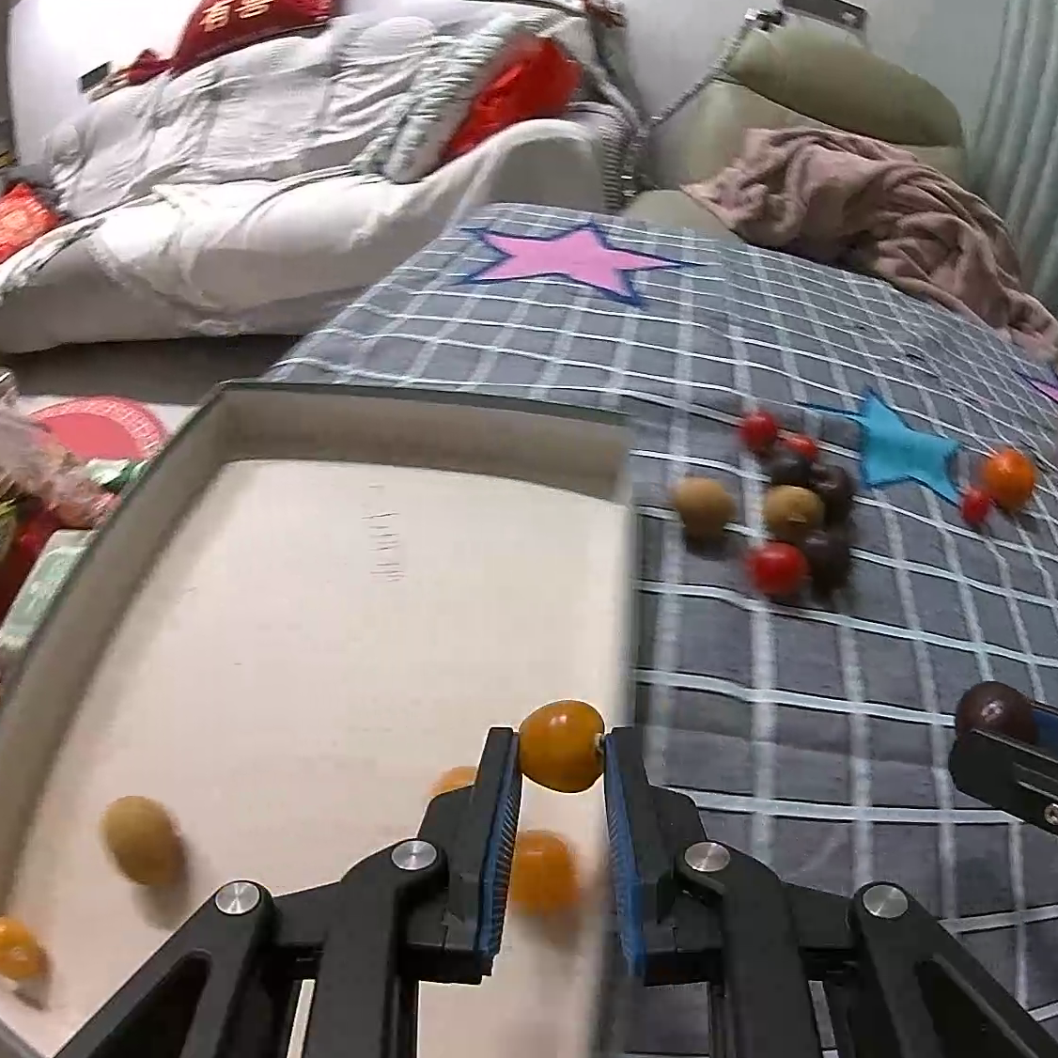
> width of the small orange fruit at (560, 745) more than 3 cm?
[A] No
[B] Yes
[A]
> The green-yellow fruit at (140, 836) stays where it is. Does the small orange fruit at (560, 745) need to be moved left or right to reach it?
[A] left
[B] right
[A]
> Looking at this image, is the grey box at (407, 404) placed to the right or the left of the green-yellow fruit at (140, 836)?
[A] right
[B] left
[A]
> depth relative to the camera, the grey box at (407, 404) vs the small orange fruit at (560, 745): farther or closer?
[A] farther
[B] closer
[A]
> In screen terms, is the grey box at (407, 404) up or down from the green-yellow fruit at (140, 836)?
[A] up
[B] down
[A]
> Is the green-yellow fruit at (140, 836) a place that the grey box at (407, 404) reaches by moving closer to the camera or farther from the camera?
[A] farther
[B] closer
[B]
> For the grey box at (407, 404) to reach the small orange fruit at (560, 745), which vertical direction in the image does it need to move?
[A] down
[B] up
[A]
